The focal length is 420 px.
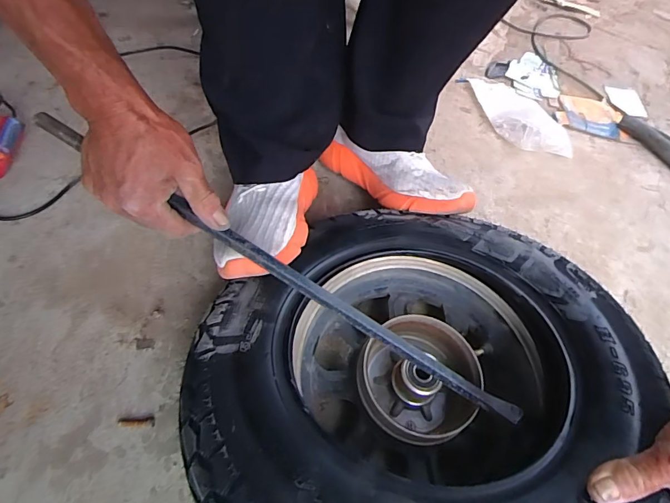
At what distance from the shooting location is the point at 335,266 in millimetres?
466

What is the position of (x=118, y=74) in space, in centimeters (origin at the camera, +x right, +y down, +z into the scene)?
(-16.3, -13.3, 31.8)

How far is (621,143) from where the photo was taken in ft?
2.794

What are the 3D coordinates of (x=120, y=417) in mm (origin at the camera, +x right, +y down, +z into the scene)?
(-227, 175, 449)

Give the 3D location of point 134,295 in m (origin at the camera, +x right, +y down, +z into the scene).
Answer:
(-0.249, 0.054, 0.526)

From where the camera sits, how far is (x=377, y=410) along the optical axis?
409 mm

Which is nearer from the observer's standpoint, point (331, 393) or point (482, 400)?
point (482, 400)

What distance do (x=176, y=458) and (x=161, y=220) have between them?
0.248 meters

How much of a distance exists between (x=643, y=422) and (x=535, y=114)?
2.283 ft

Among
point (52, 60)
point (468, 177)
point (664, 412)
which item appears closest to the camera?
point (52, 60)

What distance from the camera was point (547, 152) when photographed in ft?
2.547

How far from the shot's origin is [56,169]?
2.069ft

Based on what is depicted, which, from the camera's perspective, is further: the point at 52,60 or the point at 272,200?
the point at 272,200

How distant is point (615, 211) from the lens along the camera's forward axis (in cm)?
74.1

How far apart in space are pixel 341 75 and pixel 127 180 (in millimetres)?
295

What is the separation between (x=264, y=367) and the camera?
0.373 m

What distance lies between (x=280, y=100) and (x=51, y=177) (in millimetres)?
394

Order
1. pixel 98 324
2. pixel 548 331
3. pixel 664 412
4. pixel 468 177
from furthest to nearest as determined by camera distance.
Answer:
pixel 468 177
pixel 98 324
pixel 548 331
pixel 664 412

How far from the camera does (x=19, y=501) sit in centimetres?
40.5

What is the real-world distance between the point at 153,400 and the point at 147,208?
0.231 metres

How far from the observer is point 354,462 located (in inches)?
12.32

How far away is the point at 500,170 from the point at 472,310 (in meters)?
0.332

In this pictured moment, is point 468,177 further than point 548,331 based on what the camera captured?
Yes
